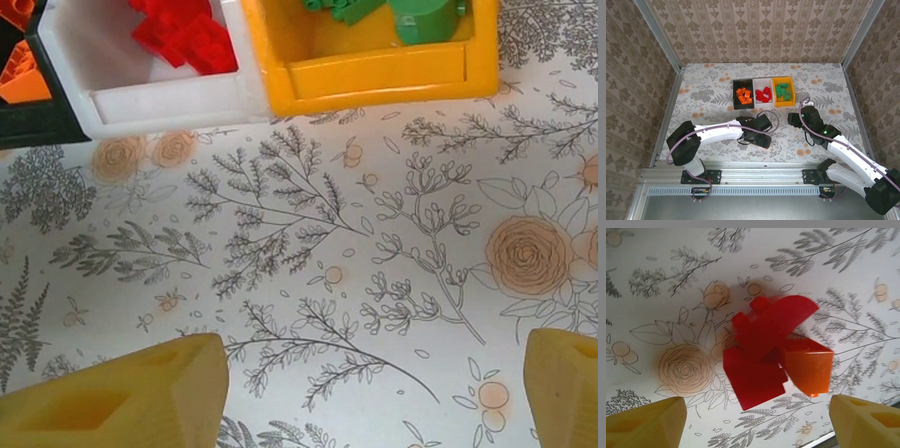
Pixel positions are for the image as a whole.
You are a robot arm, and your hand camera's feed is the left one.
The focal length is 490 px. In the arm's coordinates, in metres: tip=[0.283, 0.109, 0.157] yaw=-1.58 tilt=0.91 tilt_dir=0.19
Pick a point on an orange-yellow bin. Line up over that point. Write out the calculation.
Orange-yellow bin: pixel (367, 76)
Spot straight below the gripper: (453, 380)
Offset right in the picture ≈ -0.027 m
Offset up in the picture ≈ 0.141 m
Picture right, in the arm's axes = (cos(yaw), sin(yaw)) = (cos(-1.58), sin(-1.58)) = (-0.009, -1.000)
Picture up, in the arm's axes = (-sin(yaw), cos(yaw)) = (1.000, -0.009)
Move = offset right · picture right + offset up · picture up = -0.027 · (-0.009, -1.000) + 0.141 · (1.000, -0.009) = (0.141, 0.026) m
Goal = tip + move = (0.283, 0.109) + (0.141, 0.026) = (0.424, 0.135) m
Length of the move = √(0.141² + 0.026²) = 0.143 m
Lined up to begin with (within 0.02 m)? 0.143 ≥ 0.02, so no
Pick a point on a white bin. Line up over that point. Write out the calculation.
White bin: pixel (156, 106)
Spot straight below the gripper: (453, 380)
Offset right in the picture ≈ -0.149 m
Offset up in the picture ≈ 0.144 m
Picture right, in the arm's axes = (cos(yaw), sin(yaw)) = (cos(-1.58), sin(-1.58)) = (-0.009, -1.000)
Picture up, in the arm's axes = (-sin(yaw), cos(yaw)) = (1.000, -0.009)
Move = offset right · picture right + offset up · picture up = -0.149 · (-0.009, -1.000) + 0.144 · (1.000, -0.009) = (0.145, 0.148) m
Goal = tip + move = (0.283, 0.109) + (0.145, 0.148) = (0.428, 0.257) m
Length of the move = √(0.145² + 0.148²) = 0.207 m
Lined up to begin with (within 0.02 m)? 0.207 ≥ 0.02, so no
